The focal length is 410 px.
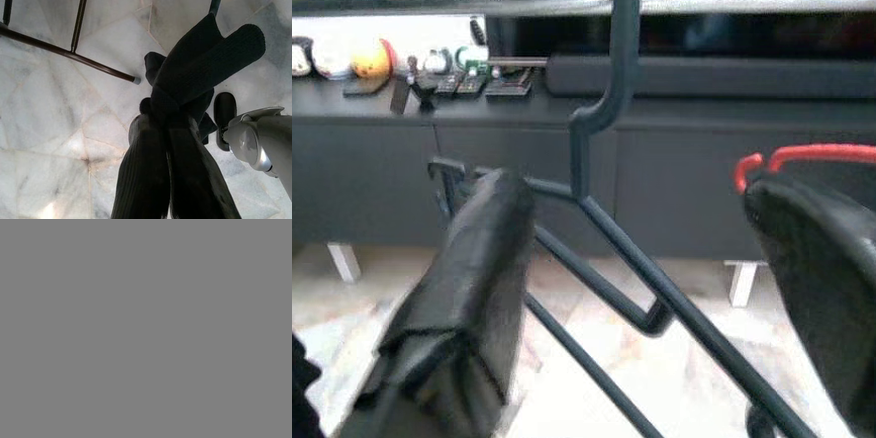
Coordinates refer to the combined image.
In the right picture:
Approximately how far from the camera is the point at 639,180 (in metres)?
0.835

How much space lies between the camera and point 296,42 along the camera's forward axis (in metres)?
1.071

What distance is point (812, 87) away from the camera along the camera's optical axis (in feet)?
2.839

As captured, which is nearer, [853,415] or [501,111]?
[853,415]

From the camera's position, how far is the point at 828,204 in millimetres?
73

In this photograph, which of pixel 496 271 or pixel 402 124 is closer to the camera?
pixel 496 271

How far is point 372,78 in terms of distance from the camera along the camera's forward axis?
1058 millimetres

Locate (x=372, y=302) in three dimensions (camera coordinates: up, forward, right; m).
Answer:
(-0.242, 1.174, -0.612)

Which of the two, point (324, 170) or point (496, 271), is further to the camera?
point (324, 170)

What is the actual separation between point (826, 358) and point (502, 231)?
0.064 meters

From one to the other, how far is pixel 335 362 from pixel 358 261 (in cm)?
41.8

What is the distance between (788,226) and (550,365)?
38.70 inches

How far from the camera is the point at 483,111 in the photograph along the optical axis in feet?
2.736

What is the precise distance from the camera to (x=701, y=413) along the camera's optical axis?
874mm

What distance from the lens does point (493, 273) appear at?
6.4 cm

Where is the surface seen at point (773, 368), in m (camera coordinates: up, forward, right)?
(-0.353, 0.966, 0.447)

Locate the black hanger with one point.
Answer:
(613,242)

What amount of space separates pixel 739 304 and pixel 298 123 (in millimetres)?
1151
